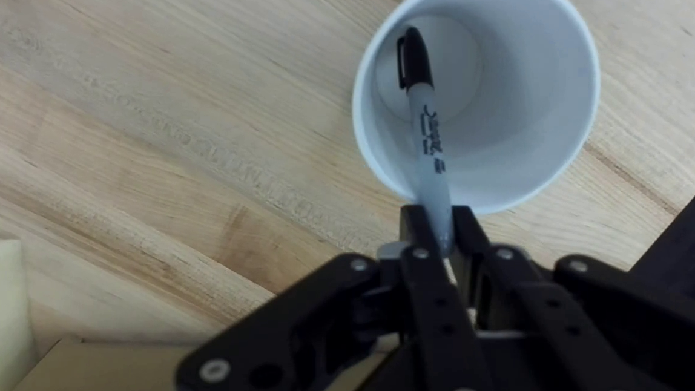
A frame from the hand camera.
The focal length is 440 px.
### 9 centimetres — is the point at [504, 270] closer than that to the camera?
No

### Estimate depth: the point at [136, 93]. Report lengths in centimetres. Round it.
26 centimetres

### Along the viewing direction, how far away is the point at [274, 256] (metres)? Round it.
0.29 metres

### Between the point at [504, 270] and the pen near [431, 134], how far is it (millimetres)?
72 millimetres

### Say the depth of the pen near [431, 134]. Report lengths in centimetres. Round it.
18 centimetres

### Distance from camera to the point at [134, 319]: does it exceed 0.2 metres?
Yes

